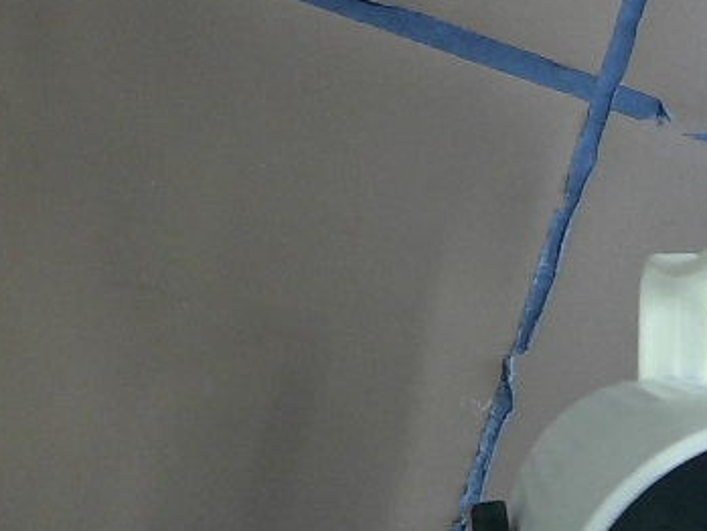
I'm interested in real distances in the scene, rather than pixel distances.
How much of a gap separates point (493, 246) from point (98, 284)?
0.14 meters

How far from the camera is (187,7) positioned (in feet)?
1.02

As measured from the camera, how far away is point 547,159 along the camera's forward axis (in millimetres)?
345

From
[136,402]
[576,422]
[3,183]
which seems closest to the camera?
[576,422]

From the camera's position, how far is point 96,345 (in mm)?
329

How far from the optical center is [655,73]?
34.6 centimetres

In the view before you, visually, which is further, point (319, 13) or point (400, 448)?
point (400, 448)

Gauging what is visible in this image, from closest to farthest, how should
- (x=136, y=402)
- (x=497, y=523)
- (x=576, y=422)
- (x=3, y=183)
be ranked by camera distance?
(x=497, y=523)
(x=576, y=422)
(x=3, y=183)
(x=136, y=402)

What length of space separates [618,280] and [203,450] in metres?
0.17

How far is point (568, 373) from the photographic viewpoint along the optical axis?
364mm

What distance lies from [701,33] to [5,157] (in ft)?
0.83

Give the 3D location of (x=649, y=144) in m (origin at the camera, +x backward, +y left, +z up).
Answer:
(-0.351, -0.113, 0.046)

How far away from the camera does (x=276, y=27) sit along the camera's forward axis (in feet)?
1.04

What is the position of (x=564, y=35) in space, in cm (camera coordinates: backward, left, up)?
(-33.7, -7.7, 8.4)

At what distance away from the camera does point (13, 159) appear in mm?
313

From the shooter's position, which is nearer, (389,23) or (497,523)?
(497,523)

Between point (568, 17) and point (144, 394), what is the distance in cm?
20.2

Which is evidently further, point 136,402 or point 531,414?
point 531,414

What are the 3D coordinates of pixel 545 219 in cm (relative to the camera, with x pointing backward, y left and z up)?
(-35.0, -7.2, 1.7)

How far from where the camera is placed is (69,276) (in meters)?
0.32

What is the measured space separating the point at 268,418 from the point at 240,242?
65 mm

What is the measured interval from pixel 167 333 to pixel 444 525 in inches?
5.10

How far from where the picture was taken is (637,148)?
0.35 m
